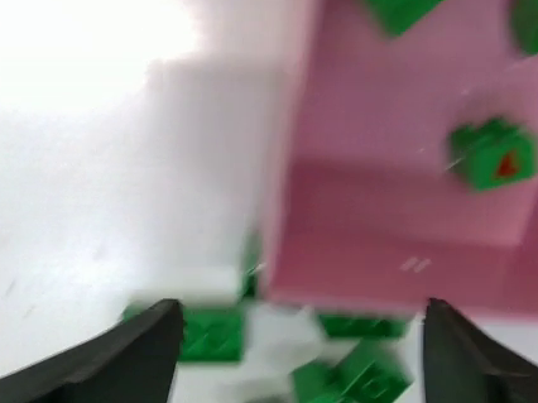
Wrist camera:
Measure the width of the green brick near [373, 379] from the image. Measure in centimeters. 4
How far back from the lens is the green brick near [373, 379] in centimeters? 28
